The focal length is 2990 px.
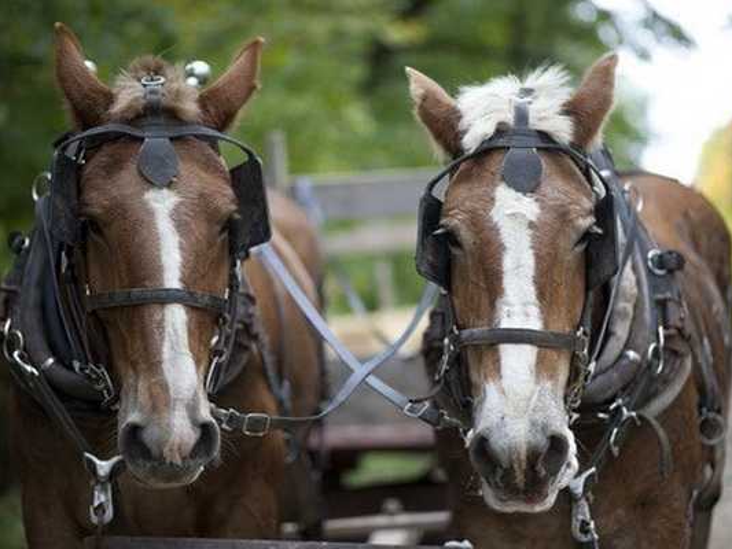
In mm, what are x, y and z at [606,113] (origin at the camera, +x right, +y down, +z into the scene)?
(732, -492, 9117)

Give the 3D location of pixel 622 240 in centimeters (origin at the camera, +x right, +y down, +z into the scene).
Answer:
(84, -11, 983)

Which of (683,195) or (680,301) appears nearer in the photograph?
(680,301)

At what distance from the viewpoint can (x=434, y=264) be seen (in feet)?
28.0

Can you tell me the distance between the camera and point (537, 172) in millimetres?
8422

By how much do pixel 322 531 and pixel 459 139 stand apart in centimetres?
520

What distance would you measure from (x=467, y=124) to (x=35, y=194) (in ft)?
6.34

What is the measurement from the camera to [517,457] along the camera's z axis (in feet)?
25.3

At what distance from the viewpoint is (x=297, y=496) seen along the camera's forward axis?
13.1 m

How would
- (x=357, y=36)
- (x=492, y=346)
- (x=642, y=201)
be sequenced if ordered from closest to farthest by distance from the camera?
1. (x=492, y=346)
2. (x=642, y=201)
3. (x=357, y=36)

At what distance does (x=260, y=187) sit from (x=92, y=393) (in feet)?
2.80

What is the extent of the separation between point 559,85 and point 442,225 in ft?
3.19

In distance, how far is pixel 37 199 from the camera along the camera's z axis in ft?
34.0

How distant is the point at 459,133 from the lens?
9086mm

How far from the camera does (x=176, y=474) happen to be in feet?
26.3

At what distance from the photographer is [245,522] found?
10227 mm

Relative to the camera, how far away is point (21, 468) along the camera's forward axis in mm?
10149

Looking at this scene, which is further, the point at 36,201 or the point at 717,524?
the point at 717,524

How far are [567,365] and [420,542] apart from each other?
8477 mm

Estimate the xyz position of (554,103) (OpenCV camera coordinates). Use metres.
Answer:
(0.57, -0.52, 9.06)

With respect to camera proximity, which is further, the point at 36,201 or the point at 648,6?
the point at 648,6

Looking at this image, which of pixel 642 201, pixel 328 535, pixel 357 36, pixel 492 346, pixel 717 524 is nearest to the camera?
pixel 492 346

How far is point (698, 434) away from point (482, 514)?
3.20ft
